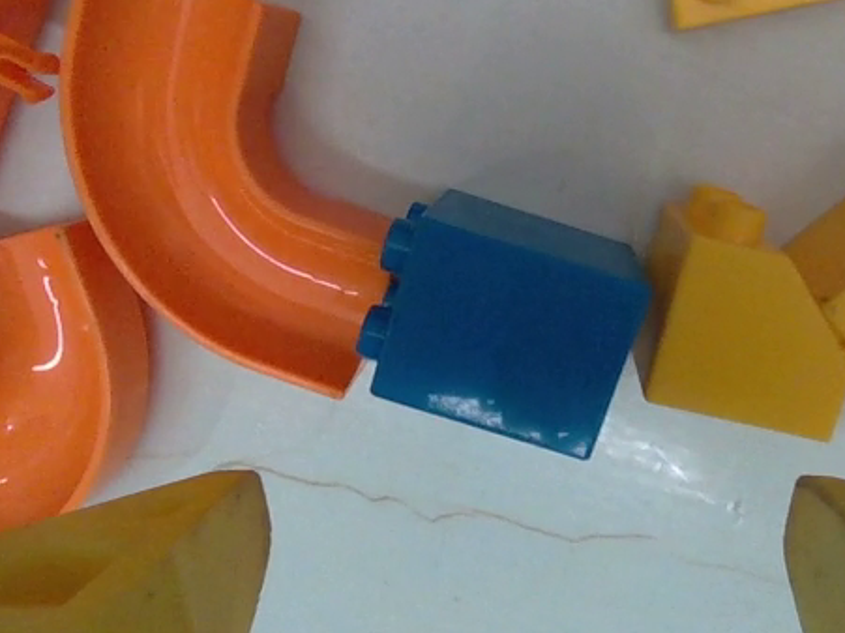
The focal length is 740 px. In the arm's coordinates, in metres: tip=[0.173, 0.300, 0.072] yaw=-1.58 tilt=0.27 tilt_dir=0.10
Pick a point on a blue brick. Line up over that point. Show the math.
Blue brick: pixel (506, 341)
Where the gripper would land: (535, 422)
Offset right in the picture ≈ -0.004 m
Offset up in the picture ≈ 0.014 m
Picture right, in the arm's axes = (cos(yaw), sin(yaw)) = (cos(-1.58), sin(-1.58)) = (-0.009, -1.000)
Picture up, in the arm's axes = (-sin(yaw), cos(yaw)) = (1.000, -0.009)
Move = offset right × picture right + offset up × picture up = -0.004 × (-0.009, -1.000) + 0.014 × (1.000, -0.009) = (0.014, 0.004) m
New position = tip + move = (0.173, 0.300) + (0.014, 0.004) = (0.187, 0.304) m
Distance to move = √(0.014² + 0.004²) = 0.015 m
Lined up already (within 0.02 m)? 0.015 < 0.02, so yes
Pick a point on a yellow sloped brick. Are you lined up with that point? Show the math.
Yellow sloped brick: pixel (741, 332)
Where the gripper would land: (535, 422)
Offset right in the picture ≈ 0.033 m
Offset up in the picture ≈ 0.015 m
Picture right, in the arm's axes = (cos(yaw), sin(yaw)) = (cos(-1.58), sin(-1.58)) = (-0.009, -1.000)
Picture up, in the arm's axes = (-sin(yaw), cos(yaw)) = (1.000, -0.009)
Move = offset right × picture right + offset up × picture up = 0.033 × (-0.009, -1.000) + 0.015 × (1.000, -0.009) = (0.015, -0.033) m
New position = tip + move = (0.173, 0.300) + (0.015, -0.033) = (0.188, 0.267) m
Distance to move = √(0.015² + (-0.033)²) = 0.036 m
Lined up (within 0.02 m)? 0.036 ≥ 0.02, so no
